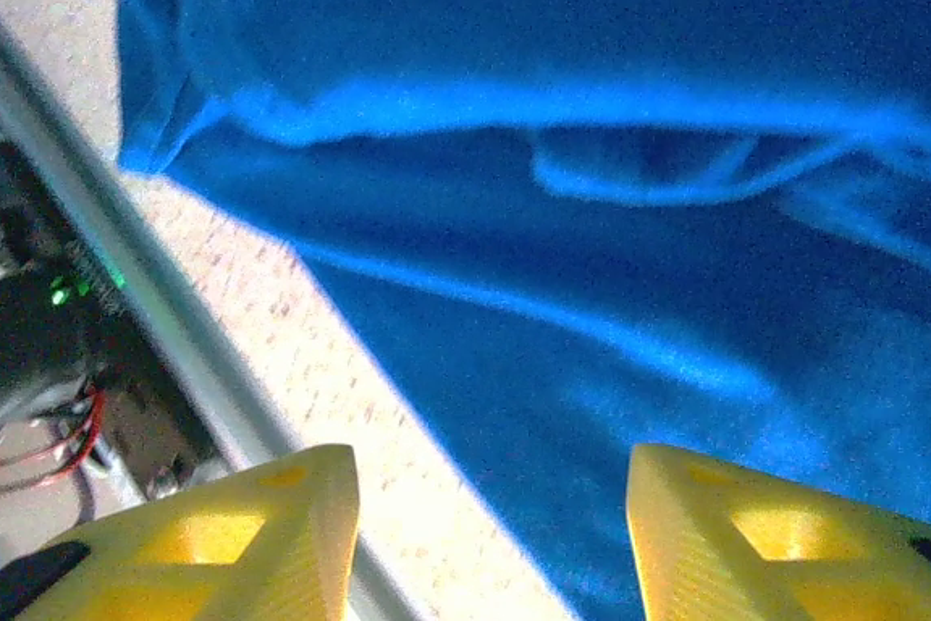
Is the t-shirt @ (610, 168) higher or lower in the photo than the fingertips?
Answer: higher
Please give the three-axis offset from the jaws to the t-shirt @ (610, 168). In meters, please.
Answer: right: 0.021, then up: 0.034, then forward: 0.037
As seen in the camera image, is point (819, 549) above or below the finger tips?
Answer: below
